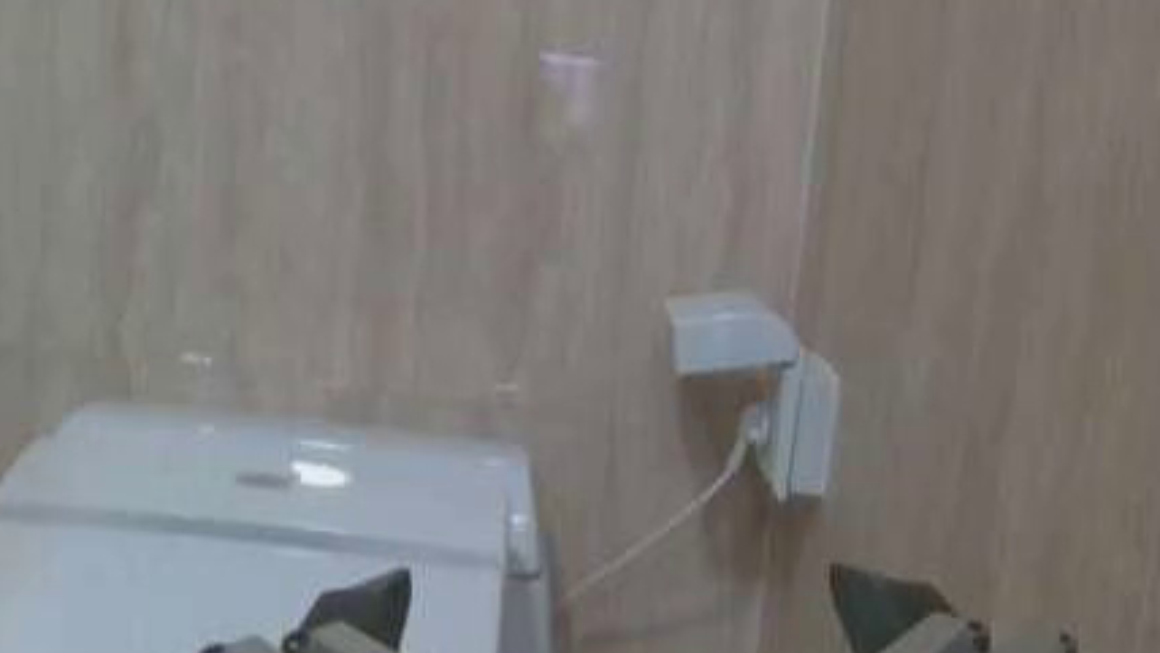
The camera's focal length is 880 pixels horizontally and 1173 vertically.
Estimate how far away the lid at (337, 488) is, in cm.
68.3
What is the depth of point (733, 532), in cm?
95.9
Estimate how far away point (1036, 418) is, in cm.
51.9
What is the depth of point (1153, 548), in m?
0.42
